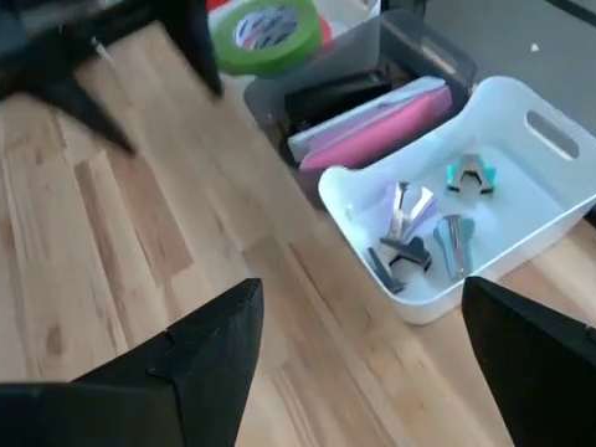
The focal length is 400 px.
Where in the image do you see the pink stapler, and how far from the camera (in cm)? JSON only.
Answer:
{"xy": [375, 124], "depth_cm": 37.4}

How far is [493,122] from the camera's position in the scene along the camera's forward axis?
36.2cm

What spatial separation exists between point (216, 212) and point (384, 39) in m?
0.269

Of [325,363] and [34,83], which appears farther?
[325,363]

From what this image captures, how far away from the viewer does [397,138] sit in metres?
0.378

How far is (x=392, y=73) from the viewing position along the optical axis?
471 millimetres

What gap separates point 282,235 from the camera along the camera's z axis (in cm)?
40.9

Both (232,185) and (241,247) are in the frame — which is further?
(232,185)

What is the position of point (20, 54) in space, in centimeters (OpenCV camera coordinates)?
(-13.3, -8.1, 20.3)

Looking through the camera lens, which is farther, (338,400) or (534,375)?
(338,400)

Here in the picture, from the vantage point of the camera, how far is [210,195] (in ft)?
1.506

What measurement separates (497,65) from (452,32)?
0.289 meters

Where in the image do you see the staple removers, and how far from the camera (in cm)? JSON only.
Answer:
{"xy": [406, 251], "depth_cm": 33.9}

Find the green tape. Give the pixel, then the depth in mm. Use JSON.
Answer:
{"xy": [262, 29], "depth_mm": 459}

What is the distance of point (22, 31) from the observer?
0.206 m

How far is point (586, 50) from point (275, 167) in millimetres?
1736

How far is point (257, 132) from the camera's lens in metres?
0.490

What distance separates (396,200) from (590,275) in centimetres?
17.3

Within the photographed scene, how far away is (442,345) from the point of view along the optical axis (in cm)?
31.7

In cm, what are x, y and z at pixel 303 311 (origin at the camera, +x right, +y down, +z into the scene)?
(0.6, 7.9, 36.4)
